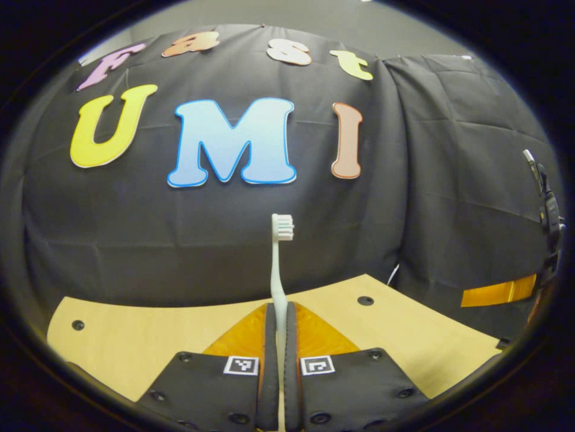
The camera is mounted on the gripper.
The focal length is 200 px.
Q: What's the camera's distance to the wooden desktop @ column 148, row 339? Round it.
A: 11 in
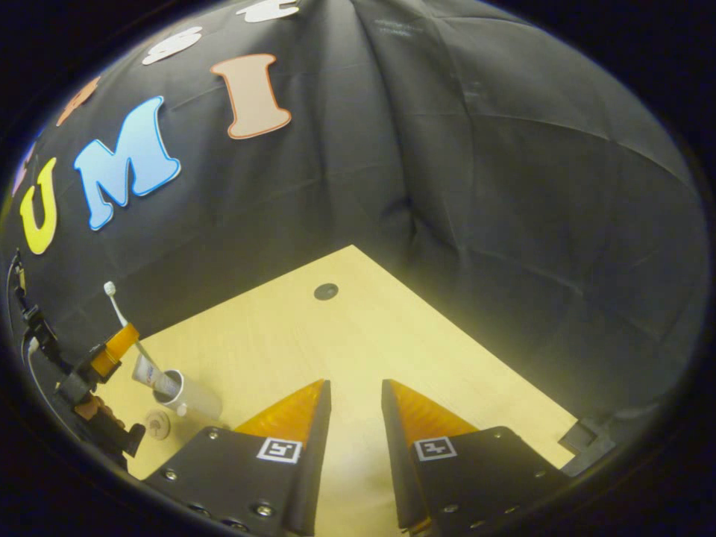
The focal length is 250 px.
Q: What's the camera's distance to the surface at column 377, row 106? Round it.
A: 21 in
